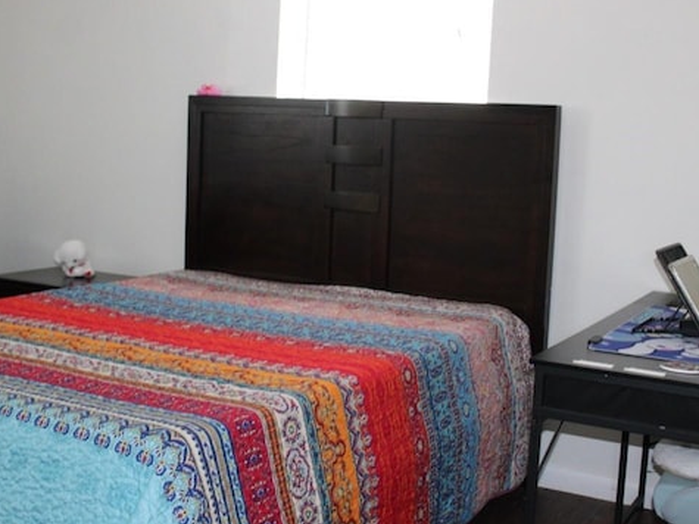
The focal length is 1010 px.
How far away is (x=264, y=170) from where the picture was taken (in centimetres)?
405

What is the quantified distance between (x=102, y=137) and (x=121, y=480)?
9.22 feet

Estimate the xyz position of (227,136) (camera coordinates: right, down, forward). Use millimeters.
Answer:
(-501, -516, 4122)

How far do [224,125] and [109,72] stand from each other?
0.70 meters

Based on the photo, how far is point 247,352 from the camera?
276 centimetres

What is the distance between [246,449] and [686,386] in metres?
1.01

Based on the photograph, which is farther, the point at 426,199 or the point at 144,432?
the point at 426,199

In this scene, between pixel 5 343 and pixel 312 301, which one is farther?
pixel 312 301

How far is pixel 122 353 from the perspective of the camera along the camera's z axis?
2.67m

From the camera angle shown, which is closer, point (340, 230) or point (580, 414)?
point (580, 414)

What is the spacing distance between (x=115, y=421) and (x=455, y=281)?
186cm

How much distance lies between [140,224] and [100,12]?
3.12 ft

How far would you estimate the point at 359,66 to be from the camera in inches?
160

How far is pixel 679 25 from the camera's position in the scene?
339cm

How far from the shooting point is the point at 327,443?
2362 millimetres

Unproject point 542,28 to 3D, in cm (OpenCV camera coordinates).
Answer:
(69, -83, 359)

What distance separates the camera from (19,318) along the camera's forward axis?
10.0 feet

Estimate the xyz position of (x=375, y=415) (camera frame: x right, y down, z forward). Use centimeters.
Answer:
(7, 39, 257)

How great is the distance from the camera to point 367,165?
382 cm

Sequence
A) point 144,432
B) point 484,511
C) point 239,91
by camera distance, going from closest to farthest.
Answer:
1. point 144,432
2. point 484,511
3. point 239,91

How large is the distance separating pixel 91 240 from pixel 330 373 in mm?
2363

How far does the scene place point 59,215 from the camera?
4.68 metres

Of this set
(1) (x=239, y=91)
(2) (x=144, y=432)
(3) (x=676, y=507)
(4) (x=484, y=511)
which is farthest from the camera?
(1) (x=239, y=91)
